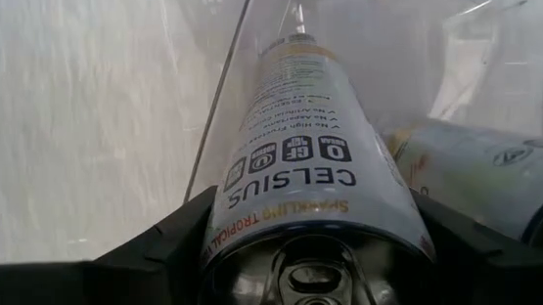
1. Where along the depth axis is the tilted can near 305,153, counting from the camera?
[1] 7.7 cm [2] 11.5 cm [3] 17.3 cm
1
2. Along the viewing direction, how far away is pixel 532,160?
[1] 6.1 cm [2] 9.6 cm
2
3. Tell me the distance from the viewpoint to pixel 214,261.
[1] 3.6 cm [2] 6.5 cm
2
4. I need to know which is nearer the camera, pixel 336,142 or pixel 308,70.
[1] pixel 336,142 [2] pixel 308,70
1
5. How far off is pixel 95,61 from whoever took this picture?
[1] 24.9 cm [2] 52.8 cm
1
6. In this photo, does pixel 97,121 lie less than 14 cm from the point the shot was taken from?
[1] Yes [2] No
2
7. I'd like the distance from the camera to pixel 278,115.
[1] 9.6 cm [2] 4.7 cm
1
8. How far do you reckon the tilted can near 305,153 is from pixel 532,160?
[1] 5.3 cm [2] 10.5 cm [3] 7.5 cm [4] 14.7 cm
3
